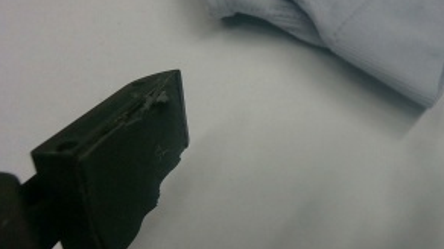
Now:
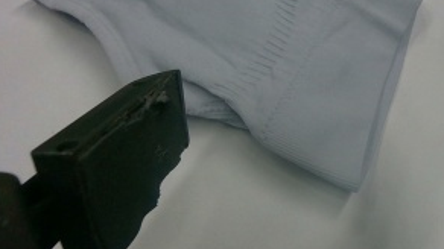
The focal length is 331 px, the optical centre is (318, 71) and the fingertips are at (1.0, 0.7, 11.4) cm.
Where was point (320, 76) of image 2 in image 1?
[395, 4]
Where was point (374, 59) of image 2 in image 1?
out of view
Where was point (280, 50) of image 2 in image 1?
out of view
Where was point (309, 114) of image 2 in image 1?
[383, 30]
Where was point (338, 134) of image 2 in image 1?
[413, 54]
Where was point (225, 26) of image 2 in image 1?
out of view
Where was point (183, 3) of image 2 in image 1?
out of view
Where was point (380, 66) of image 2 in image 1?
out of view
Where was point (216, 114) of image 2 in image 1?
[284, 20]
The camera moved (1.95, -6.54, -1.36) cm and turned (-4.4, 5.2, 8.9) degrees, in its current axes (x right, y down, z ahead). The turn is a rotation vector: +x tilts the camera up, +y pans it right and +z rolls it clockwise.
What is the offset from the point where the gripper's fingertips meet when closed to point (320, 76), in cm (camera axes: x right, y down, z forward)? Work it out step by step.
Same point in image 1: (395, 4)
Lens distortion: small
Without the rotation = (395, 4) rotated by (4.4, -5.2, -8.9) degrees = (352, -31)
Disparity in y = -31 - 76 = -107 px
Pixels from centre = -31 - 71 = -102 px
Depth = (focal length * move down - pixels from centre * move ahead) / disparity = (331 * (-6.54) - (-102) * (-1.36)) / (-107) = (-2164.74 - 138.72) / (-107) = -2303.46 / (-107) = 21.5 cm
Right of the camera = (x - centre x) * depth / focal length = (320 - 318) * 21.5 / 331 = 0.1 cm
Down from the camera = (y - centre y) * depth / focal length = (76 - 71) * 21.5 / 331 = 0.3 cm
Offset = (right, down, depth) - fingertips = (0.1, 0.3, 21.5) - (1.0, 0.7, 11.4) = (-0.9, -0.4, 10.1) cm
Between the fingers? no
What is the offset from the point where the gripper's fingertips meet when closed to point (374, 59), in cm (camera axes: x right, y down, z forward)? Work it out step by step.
Same point in image 1: out of view, so can't triangulate
Depth by eye ≈ 23.9 cm
Right of the camera = (x - centre x) * depth / focal length = (374 - 318) * 23.9 / 331 = 4.0 cm
Down from the camera = (y - centre y) * depth / focal length = (59 - 71) * 23.9 / 331 = -0.9 cm
Offset = (right, down, depth) - fingertips = (4.0, -0.9, 23.9) - (1.0, 0.7, 11.4) = (3.0, -1.6, 12.5) cm
Between the fingers? no
